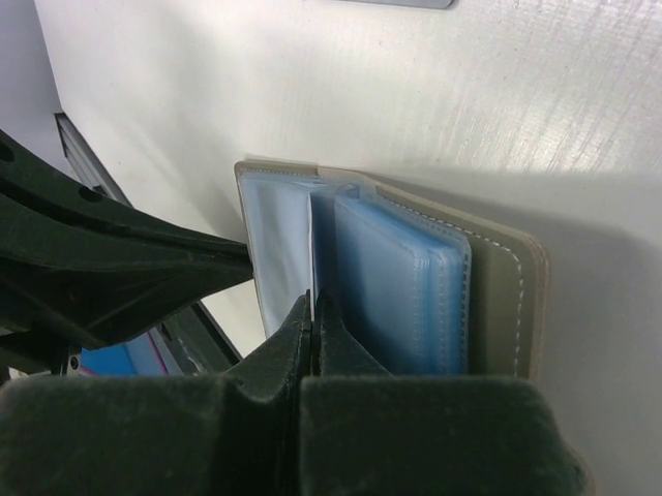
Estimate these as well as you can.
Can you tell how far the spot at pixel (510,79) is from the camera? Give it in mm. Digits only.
89
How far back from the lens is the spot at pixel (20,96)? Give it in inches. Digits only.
22.3
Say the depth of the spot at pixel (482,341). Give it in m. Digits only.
0.108
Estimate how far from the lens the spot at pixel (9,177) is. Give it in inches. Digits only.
5.5
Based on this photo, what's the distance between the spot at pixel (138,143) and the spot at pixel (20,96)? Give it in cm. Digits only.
40.0
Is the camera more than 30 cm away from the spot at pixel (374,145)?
no
